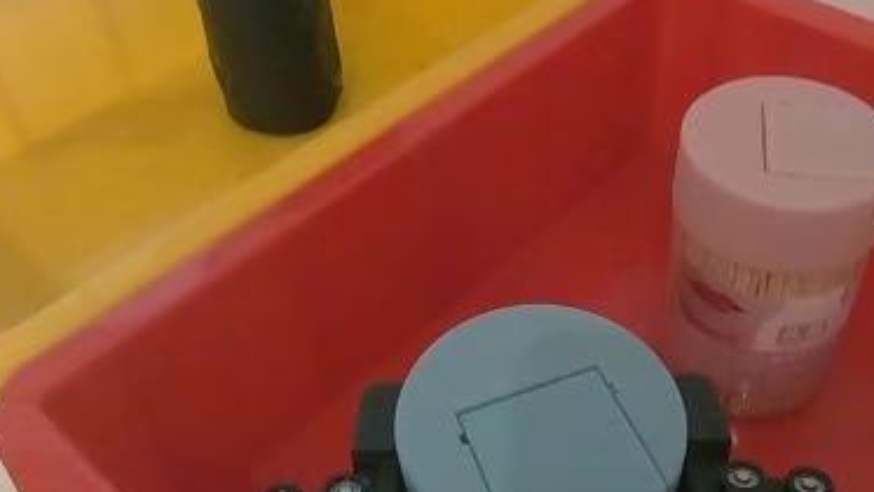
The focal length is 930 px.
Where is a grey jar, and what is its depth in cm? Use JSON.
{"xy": [537, 436], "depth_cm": 15.6}
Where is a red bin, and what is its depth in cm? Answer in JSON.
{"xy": [331, 188], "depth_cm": 22.6}
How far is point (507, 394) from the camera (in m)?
0.16
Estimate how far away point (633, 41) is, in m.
0.30
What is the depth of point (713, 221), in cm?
21.0
